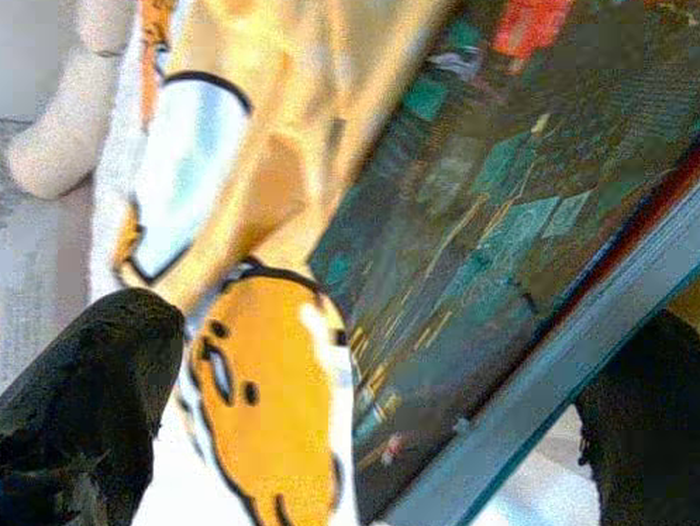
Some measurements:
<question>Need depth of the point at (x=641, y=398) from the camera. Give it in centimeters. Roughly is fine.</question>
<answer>8</answer>
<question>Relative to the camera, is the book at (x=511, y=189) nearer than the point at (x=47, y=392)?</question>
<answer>no</answer>
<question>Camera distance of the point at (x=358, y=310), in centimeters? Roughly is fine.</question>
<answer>16</answer>
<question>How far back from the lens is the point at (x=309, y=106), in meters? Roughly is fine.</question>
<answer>0.21</answer>
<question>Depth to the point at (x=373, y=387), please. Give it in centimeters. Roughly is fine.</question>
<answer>13</answer>
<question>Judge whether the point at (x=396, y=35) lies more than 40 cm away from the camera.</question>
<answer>no</answer>
